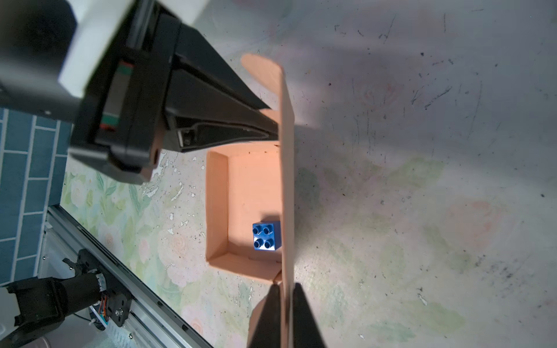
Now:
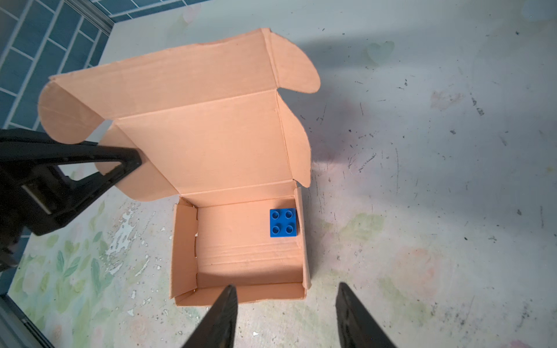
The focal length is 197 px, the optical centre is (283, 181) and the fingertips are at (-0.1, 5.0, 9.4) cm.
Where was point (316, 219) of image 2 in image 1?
[362, 160]
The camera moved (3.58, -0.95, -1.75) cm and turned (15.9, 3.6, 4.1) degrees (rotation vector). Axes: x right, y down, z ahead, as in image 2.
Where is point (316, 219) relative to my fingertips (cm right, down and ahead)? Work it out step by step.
In image 1: (362, 160)
Lens distortion: small
With the camera's turn undone = (362, 160) rotated by (-15.9, -3.6, -4.1) degrees = (349, 210)
Parallax in x = 349 − 316 = 33 px
Pixels from centre = 349 − 283 = 66 px
Depth = (focal length × move right − pixels from centre × move ahead) / parallax = (197 × 3.58 − 66 × (-1.75)) / 33 = (705.26 − (-115.5)) / 33 = 820.76 / 33 = 24.9 cm
Right of the camera ≈ 4.1 cm
Down from the camera ≈ 4.4 cm
From the fingertips = (right, down, depth) − fingertips = (4.1, 4.4, 24.9) − (-0.1, 5.0, 9.4) = (4.2, -0.6, 15.5) cm
Between the fingers? no
